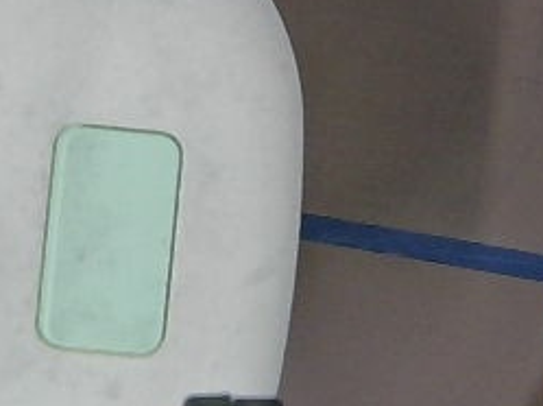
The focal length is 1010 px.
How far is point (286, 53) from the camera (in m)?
0.22
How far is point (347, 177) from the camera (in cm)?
38.8
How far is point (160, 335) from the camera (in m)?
0.20
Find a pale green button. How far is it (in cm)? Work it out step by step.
Position in the image: (107, 239)
Endpoints: (98, 351), (120, 130)
Apparent span = sqrt((120 - 98)**2 + (351 - 130)**2) = 222 px
Physical span ~ 4.4 cm
Depth = focal length * physical span / apparent span = 1010 * 4.4 / 222 = 20.0 cm
